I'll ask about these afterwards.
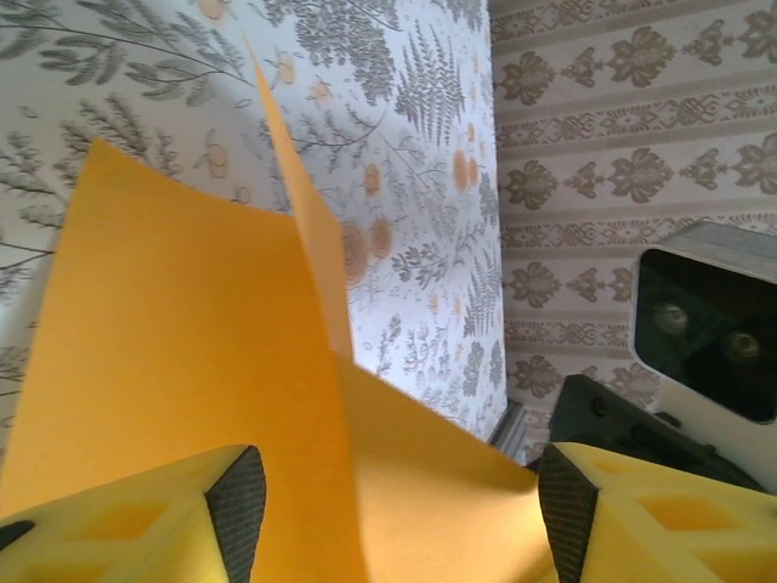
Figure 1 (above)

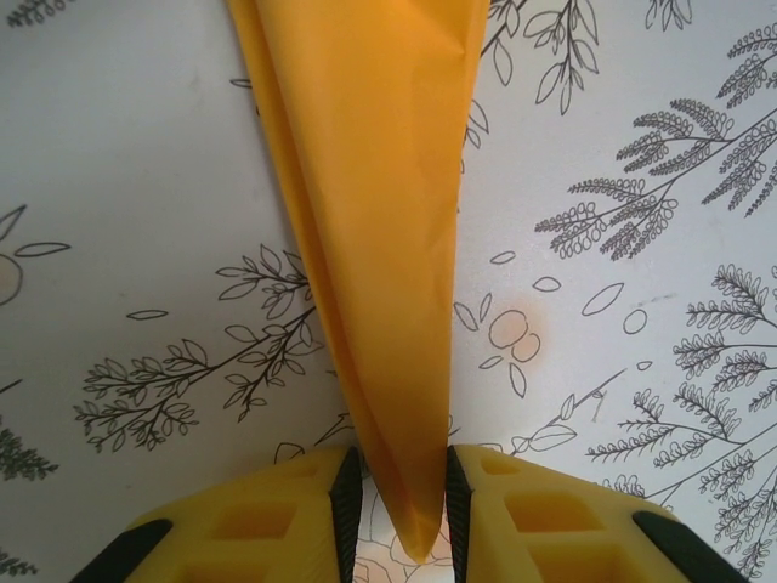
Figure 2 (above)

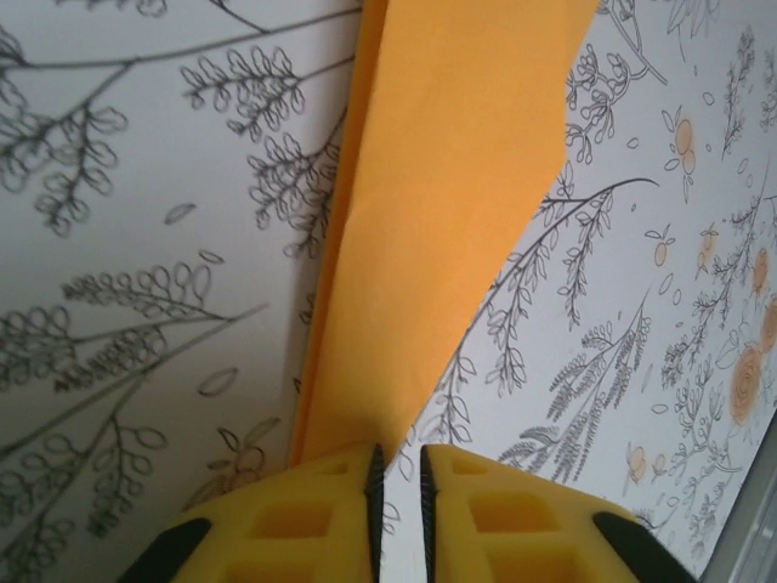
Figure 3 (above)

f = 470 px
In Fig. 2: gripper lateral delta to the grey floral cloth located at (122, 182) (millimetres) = left: 42
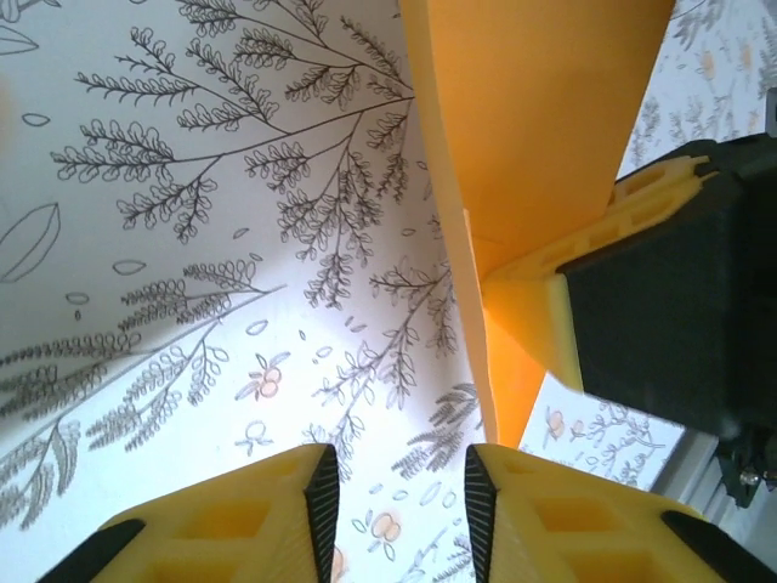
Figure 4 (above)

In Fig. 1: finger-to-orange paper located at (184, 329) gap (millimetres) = 112
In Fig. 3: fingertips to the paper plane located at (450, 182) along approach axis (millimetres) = 26
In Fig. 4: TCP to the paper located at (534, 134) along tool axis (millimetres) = 72
